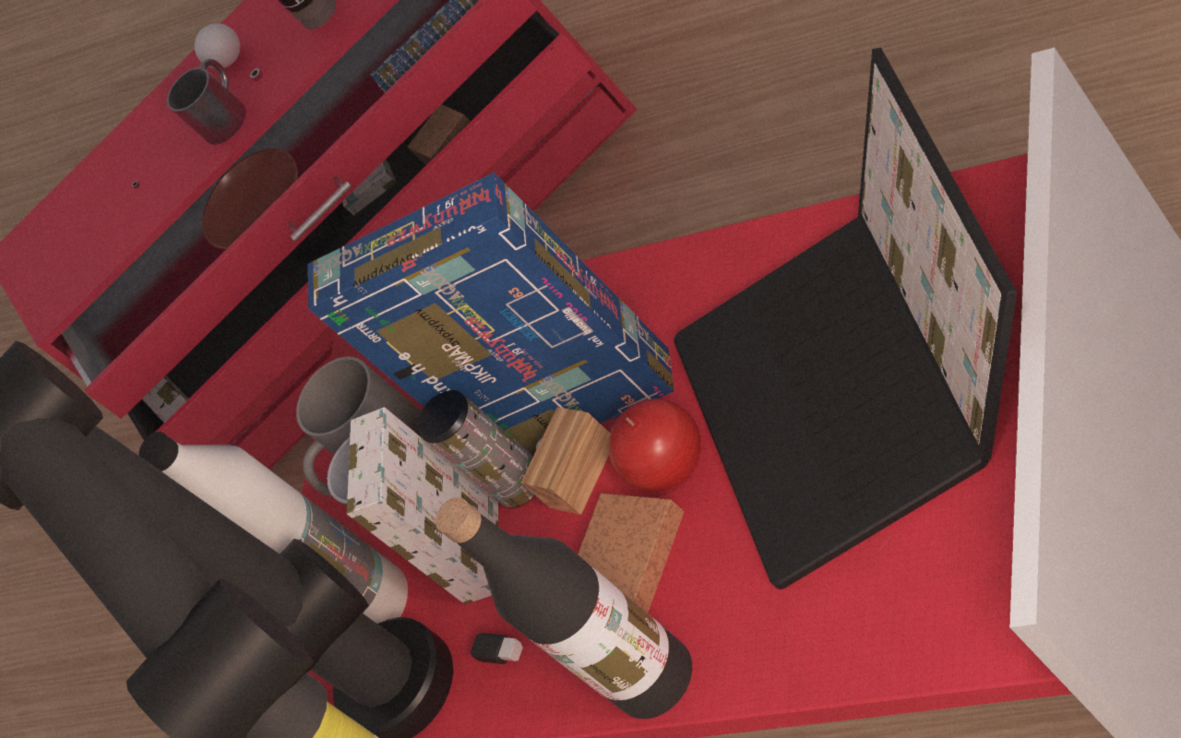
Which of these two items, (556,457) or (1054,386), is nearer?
(1054,386)

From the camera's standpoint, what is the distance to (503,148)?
3.39 m

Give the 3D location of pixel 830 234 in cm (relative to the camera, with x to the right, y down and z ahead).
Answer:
(21.5, -12.0, 213.2)

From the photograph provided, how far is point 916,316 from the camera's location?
201.4 centimetres

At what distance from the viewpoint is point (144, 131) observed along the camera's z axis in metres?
3.58

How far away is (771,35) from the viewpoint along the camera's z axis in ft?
12.02

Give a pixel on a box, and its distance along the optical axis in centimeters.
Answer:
(489, 314), 204.5 centimeters

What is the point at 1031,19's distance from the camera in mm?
3394

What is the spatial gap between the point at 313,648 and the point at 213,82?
1.58 meters

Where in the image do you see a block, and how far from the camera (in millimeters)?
(568,460), 2116 millimeters

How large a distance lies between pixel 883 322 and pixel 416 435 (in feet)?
1.38

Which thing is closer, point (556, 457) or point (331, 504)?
point (556, 457)

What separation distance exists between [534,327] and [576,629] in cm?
31.2

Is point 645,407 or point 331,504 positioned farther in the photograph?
point 331,504

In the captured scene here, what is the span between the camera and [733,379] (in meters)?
2.11

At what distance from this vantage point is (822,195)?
3.44 meters

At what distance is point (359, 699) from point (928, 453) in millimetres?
549

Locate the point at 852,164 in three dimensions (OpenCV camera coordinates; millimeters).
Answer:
(378, -294, 3436)

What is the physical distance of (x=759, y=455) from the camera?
6.715ft
